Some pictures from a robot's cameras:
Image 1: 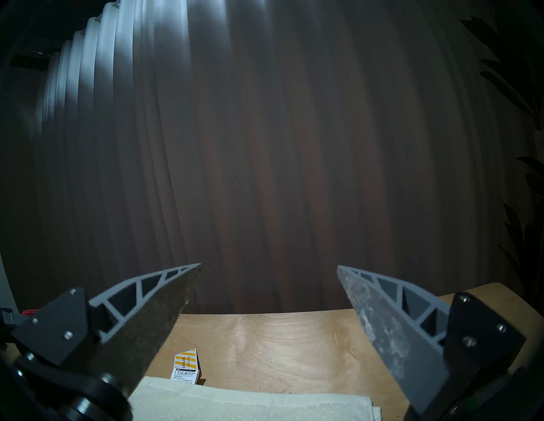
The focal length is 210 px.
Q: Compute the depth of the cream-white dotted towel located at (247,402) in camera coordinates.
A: 215 millimeters
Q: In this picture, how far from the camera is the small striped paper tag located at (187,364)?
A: 295 millimeters
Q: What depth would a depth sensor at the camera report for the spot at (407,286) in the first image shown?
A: 72 millimeters
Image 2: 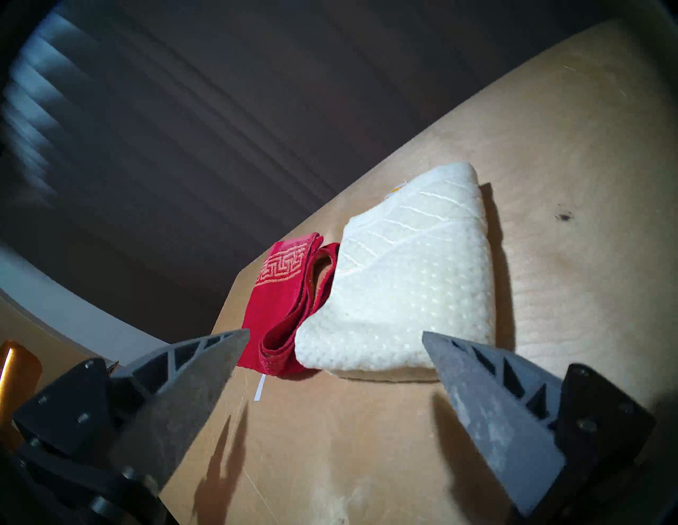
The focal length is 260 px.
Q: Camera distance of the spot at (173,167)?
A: 1169 millimeters
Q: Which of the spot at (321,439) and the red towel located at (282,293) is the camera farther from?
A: The red towel located at (282,293)
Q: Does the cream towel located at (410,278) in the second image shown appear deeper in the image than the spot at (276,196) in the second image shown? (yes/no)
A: No
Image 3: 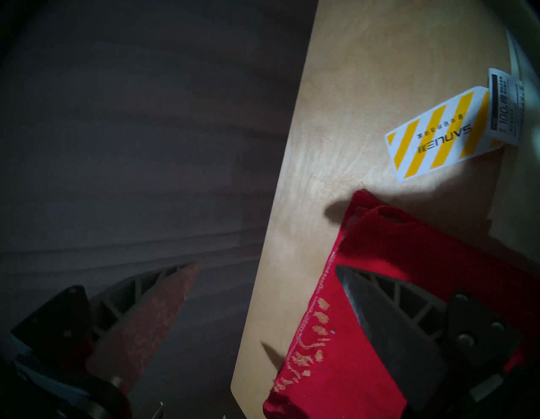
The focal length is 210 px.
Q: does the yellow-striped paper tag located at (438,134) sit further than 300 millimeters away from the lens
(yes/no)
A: No
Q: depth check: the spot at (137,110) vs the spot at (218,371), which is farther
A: The spot at (218,371)
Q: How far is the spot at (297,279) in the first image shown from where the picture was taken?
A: 954 millimeters
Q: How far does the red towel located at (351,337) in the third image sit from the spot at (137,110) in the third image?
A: 723 millimeters
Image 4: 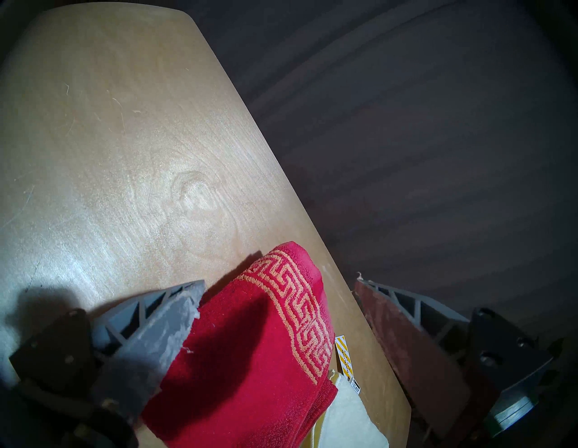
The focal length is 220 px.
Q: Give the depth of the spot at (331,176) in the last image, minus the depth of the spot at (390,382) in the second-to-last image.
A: 781 millimeters
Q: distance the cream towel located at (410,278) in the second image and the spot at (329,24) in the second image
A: 894 millimeters
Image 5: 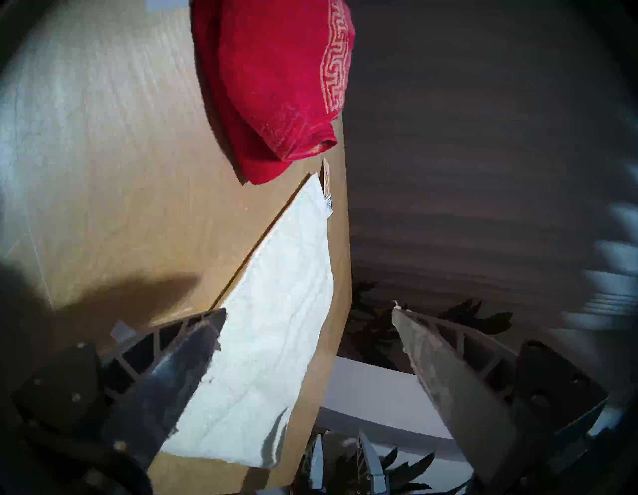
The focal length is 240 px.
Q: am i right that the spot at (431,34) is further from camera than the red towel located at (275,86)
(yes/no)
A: Yes
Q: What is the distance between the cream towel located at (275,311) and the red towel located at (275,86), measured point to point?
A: 230 millimeters
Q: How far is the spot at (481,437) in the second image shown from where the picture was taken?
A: 65 millimeters
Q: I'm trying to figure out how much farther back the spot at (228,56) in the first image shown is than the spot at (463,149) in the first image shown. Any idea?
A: 223 millimeters
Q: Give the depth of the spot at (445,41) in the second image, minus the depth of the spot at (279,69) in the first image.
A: -201 millimeters
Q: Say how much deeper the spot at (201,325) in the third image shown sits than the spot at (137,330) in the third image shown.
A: 1008 millimeters
